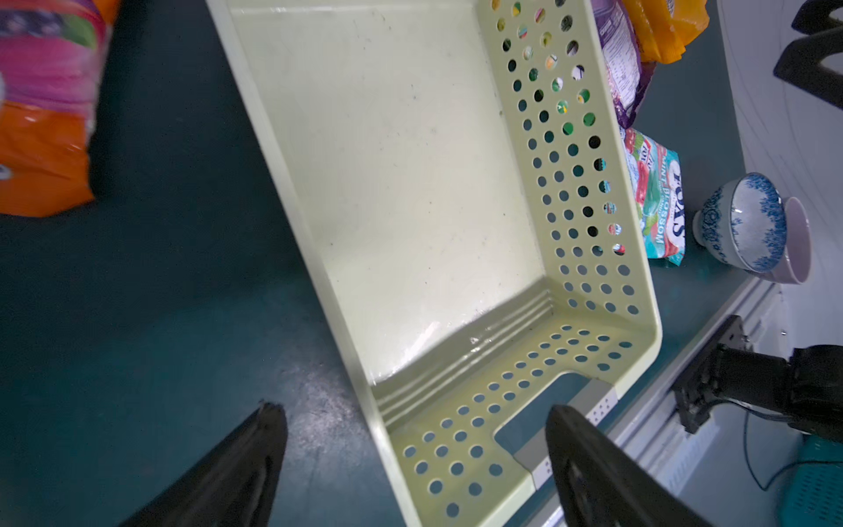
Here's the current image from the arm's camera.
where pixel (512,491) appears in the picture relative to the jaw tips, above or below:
below
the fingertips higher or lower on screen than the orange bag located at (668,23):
lower
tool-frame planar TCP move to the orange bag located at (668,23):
right: 25 centimeters; up: 15 centimeters
